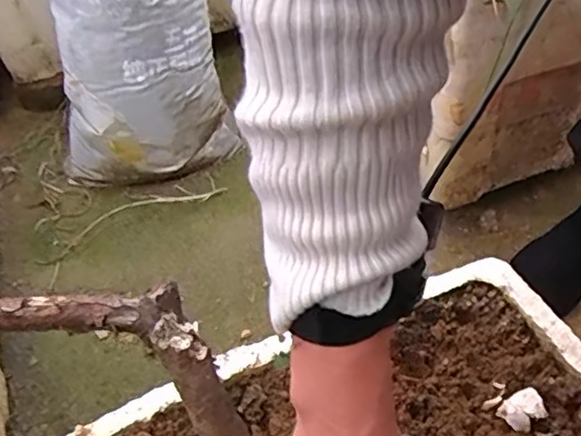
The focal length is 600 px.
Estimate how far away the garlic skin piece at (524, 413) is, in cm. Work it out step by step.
Endpoints: (505, 423), (540, 395)
Actual span ≈ 3.2 cm
Span in the image = √((540 − 505)² + (423 − 395)²) = 45 px
Distance = focal length × actual span / span in the image = 600 × 3.2 / 45 = 42.7 cm
